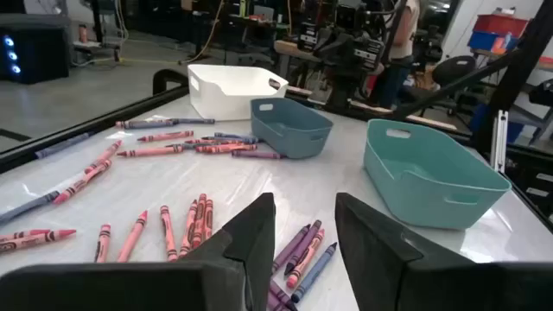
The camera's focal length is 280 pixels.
- the crayons at (200, 221) camera range: 30.5 centimetres
- range the crayons at (200, 221) to the point at (415, 103): 63.4 centimetres
- closer to viewer the point at (10, 117) vs the point at (106, 238): The point at (106, 238)
- the point at (10, 117) to the point at (506, 79) dist: 282.9 centimetres
- more remote of the point at (415, 103) and the point at (101, 199): The point at (415, 103)
